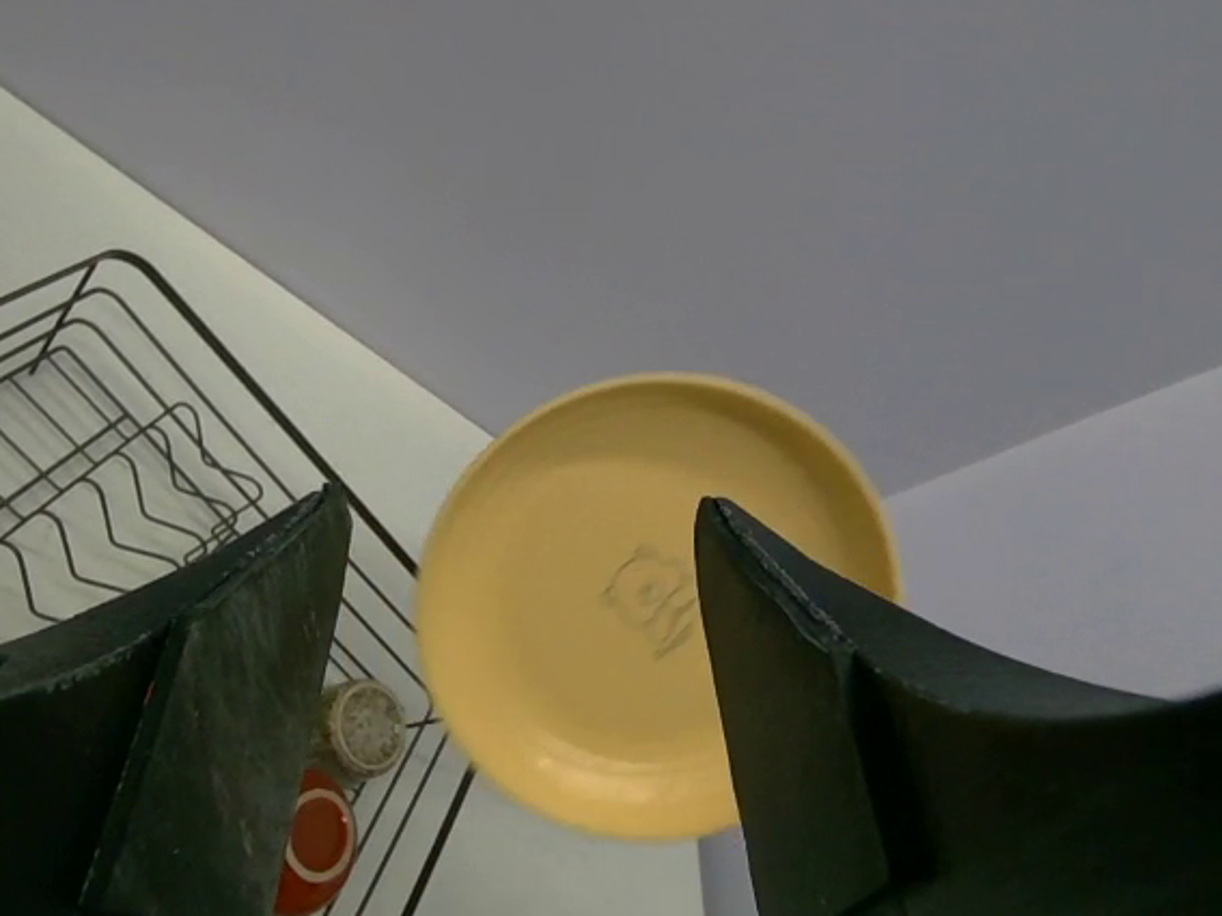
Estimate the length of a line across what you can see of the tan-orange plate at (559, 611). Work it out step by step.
True span ~ 18.6 cm
Edge pixels: (499, 784), (777, 402)
Apparent span = sqrt((777 - 499)**2 + (784 - 402)**2) = 472 px
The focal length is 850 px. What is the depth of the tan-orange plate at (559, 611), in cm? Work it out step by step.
Depth = focal length * true span / apparent span = 850 * 18.6 / 472 = 33.5 cm
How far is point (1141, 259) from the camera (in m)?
0.741
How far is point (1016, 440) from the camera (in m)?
0.938
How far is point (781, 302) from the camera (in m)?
0.789
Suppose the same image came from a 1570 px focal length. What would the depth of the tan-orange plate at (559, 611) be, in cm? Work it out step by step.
Depth = focal length * true span / apparent span = 1570 * 18.6 / 472 = 61.9 cm
